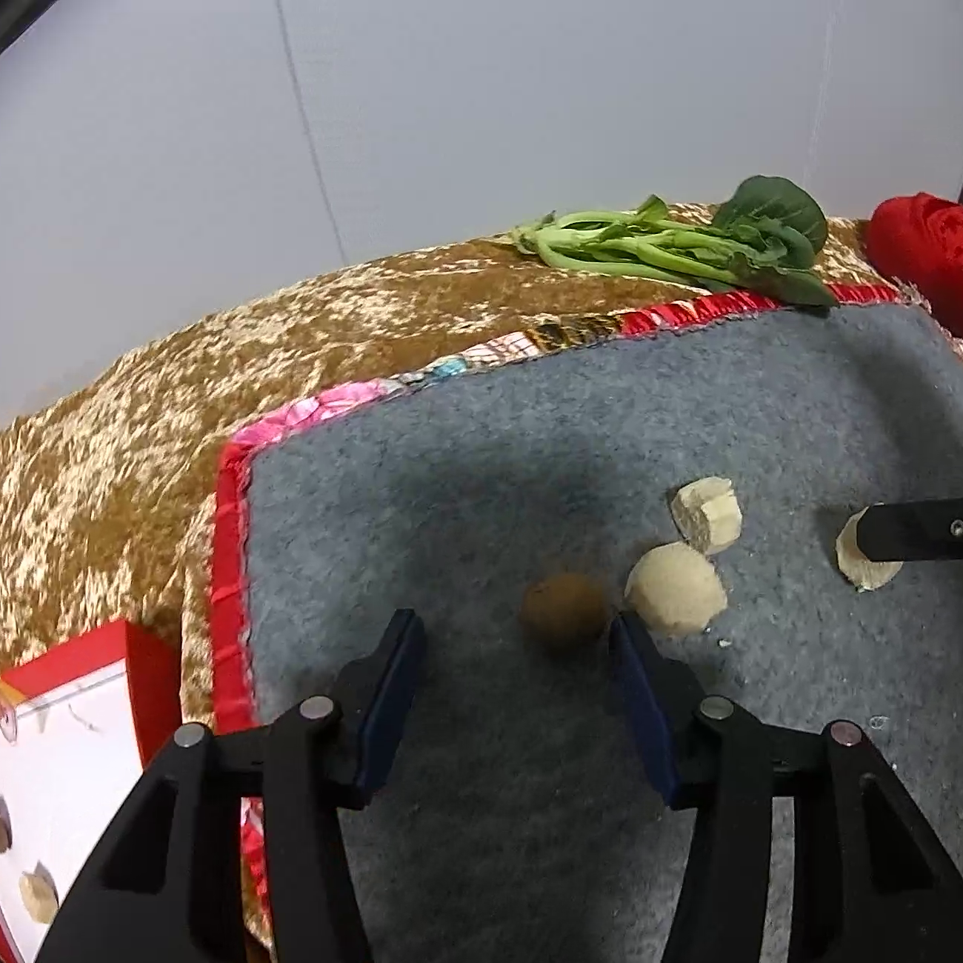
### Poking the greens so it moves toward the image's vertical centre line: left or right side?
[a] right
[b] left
[a] right

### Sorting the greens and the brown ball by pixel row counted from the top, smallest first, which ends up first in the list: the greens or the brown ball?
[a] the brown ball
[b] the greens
[b] the greens

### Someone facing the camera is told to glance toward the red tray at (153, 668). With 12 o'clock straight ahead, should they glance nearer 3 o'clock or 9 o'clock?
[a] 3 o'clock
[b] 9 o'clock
[a] 3 o'clock

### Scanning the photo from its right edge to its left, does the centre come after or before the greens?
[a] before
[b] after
[b] after

